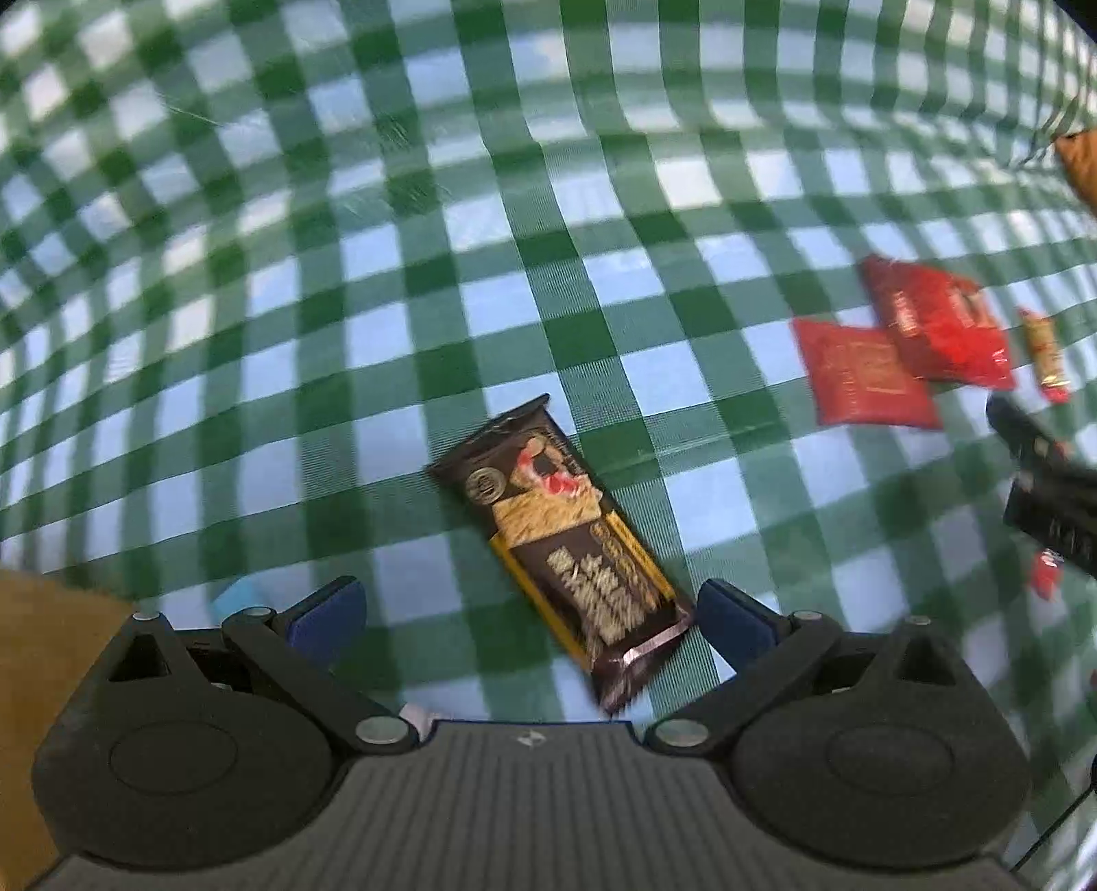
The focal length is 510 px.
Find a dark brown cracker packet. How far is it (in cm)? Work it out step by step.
Position in the image: (561, 536)
Edge pixels: (483, 426), (658, 667)
Apparent span = sqrt((658 - 483)^2 + (667 - 426)^2) = 298 px
Real span ≈ 11.4 cm
Distance from the camera = focal length * real span / apparent span = 510 * 11.4 / 298 = 19.5 cm
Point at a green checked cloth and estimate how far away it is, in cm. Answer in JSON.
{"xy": [299, 239], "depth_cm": 25.3}
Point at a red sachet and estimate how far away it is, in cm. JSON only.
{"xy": [858, 378], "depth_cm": 20.7}
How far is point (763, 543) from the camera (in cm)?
18.7
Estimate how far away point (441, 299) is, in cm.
23.5
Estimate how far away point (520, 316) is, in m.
0.228
